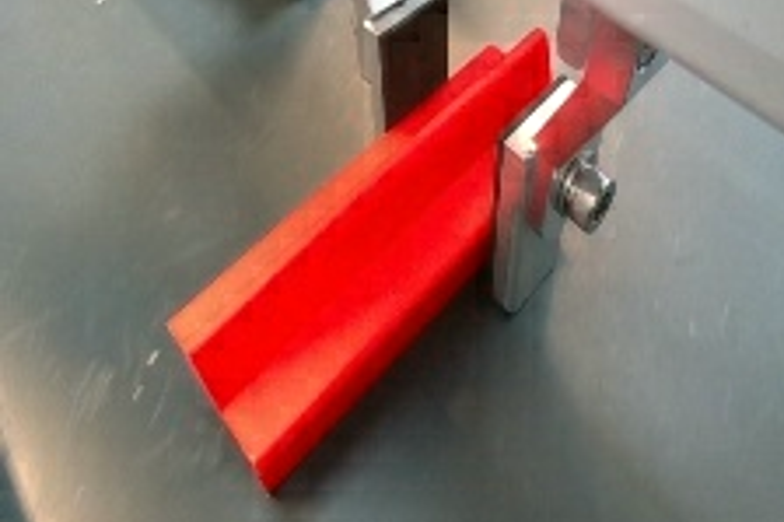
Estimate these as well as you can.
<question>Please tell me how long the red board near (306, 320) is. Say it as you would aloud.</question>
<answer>Eleven centimetres.</answer>
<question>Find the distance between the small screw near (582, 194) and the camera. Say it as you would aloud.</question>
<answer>Twelve centimetres.</answer>
